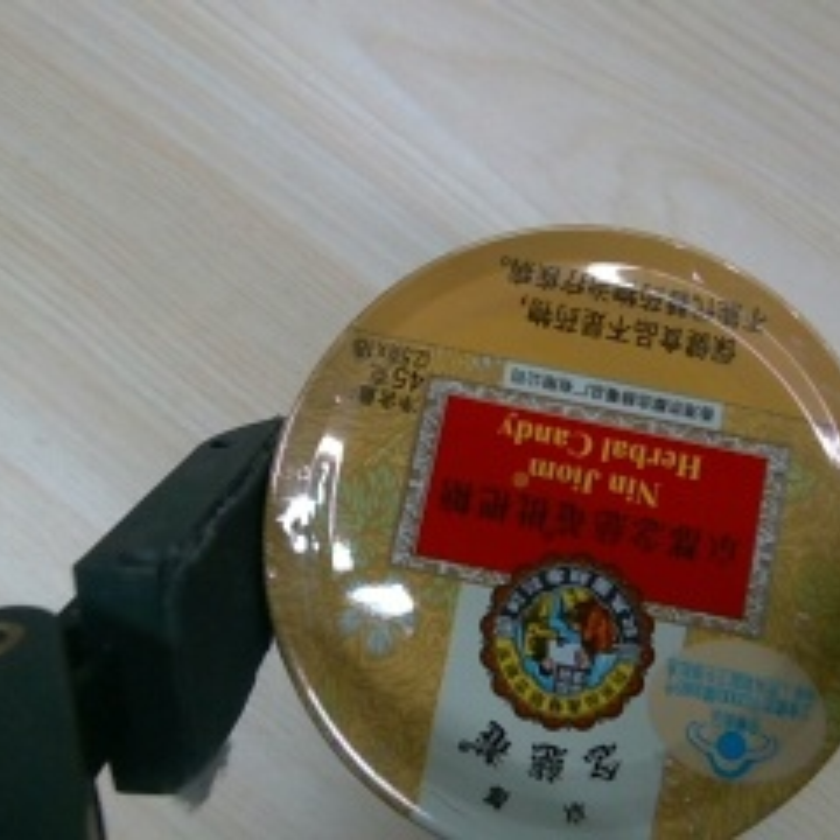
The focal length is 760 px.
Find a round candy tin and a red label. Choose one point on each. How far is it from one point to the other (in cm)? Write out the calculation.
Round candy tin: pixel (582, 551), depth ≈ 6.9 cm
Red label: pixel (551, 484), depth ≈ 6.9 cm
Offset across the image ≈ 0.7 cm
Depth offset = 6.9 - 6.9 = 0.0 cm
Straight-line distance = sqrt(offset across the image^2 + depth offset^2) = sqrt(0.7^2 + 0.0^2) = 0.7 cm
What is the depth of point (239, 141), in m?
0.184
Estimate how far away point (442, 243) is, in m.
0.181
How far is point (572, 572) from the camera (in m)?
0.069
